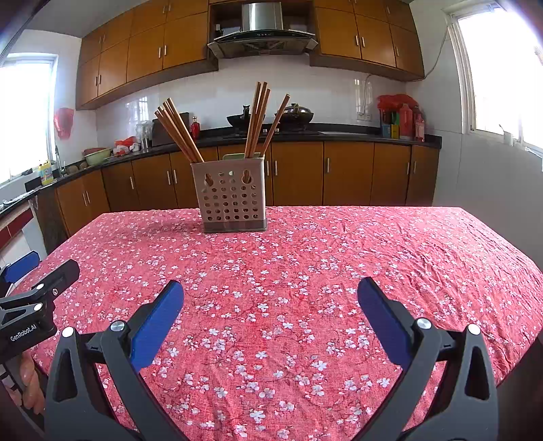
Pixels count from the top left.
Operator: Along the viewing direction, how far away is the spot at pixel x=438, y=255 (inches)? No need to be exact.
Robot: 11in.
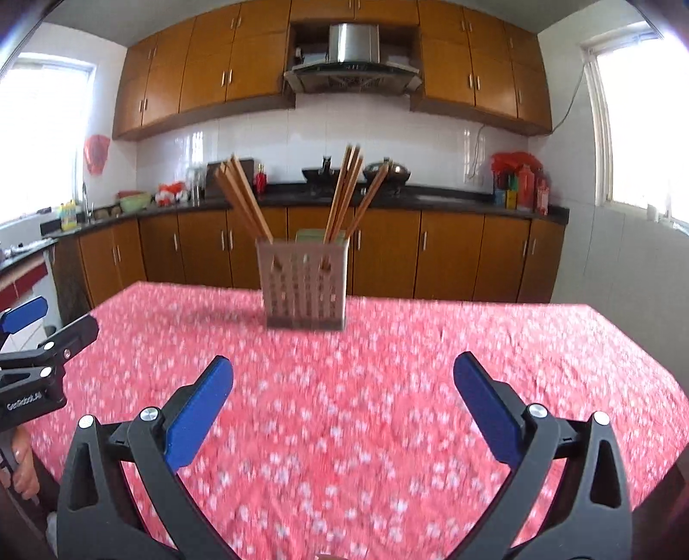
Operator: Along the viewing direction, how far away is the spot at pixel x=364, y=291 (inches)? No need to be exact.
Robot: 63in.
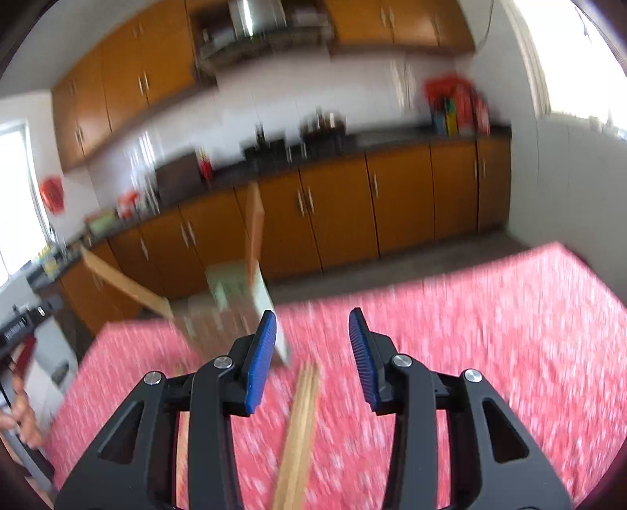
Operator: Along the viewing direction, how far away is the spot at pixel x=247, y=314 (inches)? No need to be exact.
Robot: 10in.
